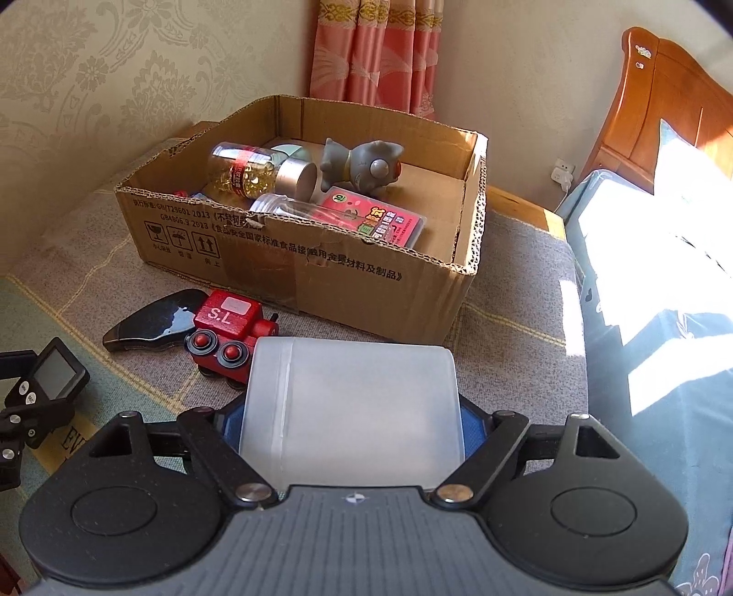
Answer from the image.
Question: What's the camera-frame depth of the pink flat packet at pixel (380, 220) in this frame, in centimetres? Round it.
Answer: 26

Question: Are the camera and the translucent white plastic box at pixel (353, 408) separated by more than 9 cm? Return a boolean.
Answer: True

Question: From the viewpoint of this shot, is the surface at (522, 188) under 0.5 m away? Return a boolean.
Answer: False

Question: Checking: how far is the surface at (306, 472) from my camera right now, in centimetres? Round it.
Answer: 10

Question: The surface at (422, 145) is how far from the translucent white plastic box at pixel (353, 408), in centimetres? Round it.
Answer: 33

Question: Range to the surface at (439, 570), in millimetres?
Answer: 38

